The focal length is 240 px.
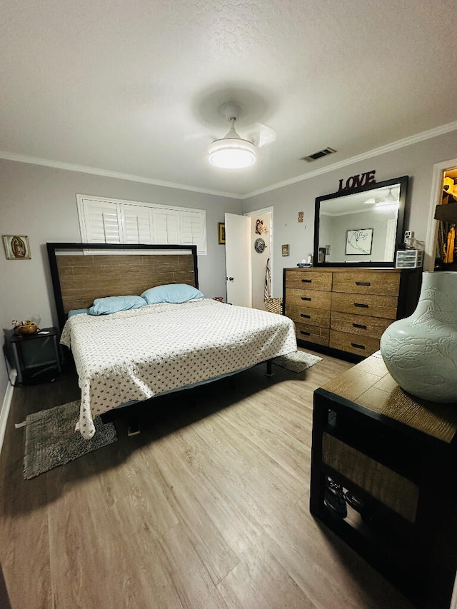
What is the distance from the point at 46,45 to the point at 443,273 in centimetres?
232

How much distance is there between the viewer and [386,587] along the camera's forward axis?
3.04 feet

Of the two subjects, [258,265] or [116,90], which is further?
[258,265]

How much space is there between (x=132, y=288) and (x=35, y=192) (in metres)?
1.55

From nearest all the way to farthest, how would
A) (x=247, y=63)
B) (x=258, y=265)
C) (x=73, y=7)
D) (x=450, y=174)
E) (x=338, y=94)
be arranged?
(x=73, y=7) < (x=247, y=63) < (x=338, y=94) < (x=450, y=174) < (x=258, y=265)

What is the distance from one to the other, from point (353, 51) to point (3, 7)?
1.85 metres

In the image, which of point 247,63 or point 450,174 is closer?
point 247,63

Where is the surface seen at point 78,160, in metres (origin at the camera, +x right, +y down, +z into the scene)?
(-1.79, -1.72, 2.88)

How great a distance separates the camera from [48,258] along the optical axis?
296 cm

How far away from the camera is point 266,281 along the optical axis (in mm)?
5562

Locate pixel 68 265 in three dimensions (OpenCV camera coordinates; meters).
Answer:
(-2.02, -0.49, 3.04)

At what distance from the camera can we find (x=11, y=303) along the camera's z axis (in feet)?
9.16

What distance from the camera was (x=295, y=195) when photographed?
149 inches

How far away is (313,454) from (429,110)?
2.84 meters

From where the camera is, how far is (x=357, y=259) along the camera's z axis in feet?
10.3

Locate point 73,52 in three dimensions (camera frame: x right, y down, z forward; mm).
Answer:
(-909, -1475, 1409)

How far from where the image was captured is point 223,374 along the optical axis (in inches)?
81.7

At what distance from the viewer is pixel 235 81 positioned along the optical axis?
5.49 feet

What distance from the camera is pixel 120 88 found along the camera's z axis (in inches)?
67.1

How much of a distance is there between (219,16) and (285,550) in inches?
101

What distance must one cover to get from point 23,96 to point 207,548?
3.02 m

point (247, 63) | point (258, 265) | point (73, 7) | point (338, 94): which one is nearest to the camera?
point (73, 7)
